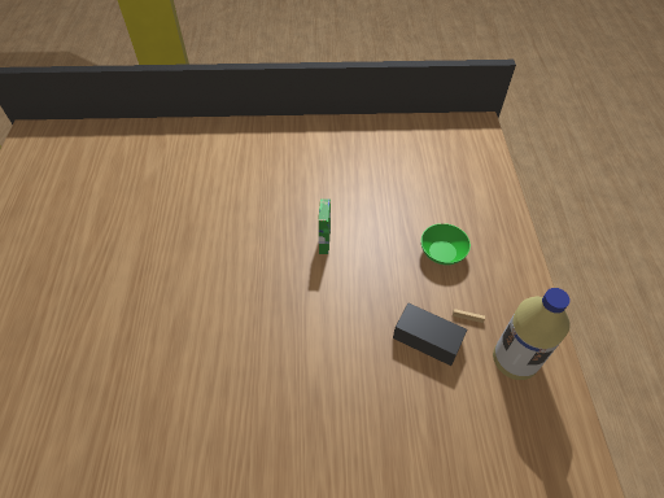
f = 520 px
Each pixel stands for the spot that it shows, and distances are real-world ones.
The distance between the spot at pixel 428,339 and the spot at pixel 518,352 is 127mm.
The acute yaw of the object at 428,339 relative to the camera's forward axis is 62°.
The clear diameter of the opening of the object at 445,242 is 82mm.
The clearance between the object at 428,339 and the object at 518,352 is 49mm.
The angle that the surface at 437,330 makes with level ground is 0°.
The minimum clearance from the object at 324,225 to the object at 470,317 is 233mm.
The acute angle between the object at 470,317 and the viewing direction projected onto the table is 75°.
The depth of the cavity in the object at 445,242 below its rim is 27mm.
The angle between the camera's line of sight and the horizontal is 54°.
